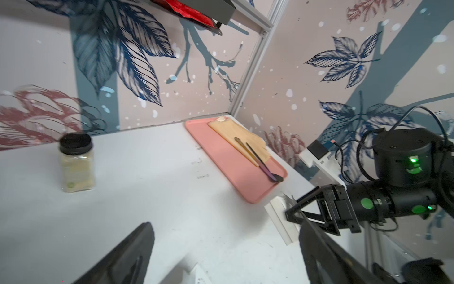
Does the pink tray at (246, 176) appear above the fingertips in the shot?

Yes.

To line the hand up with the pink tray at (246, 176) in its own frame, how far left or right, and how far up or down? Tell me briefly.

Shift 6.9cm right and 25.7cm down.

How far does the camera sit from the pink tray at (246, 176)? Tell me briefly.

About 53.1cm from the camera.

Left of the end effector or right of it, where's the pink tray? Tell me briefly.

Should be right.

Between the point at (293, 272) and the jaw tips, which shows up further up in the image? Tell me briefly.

In the image, the jaw tips appear further up.

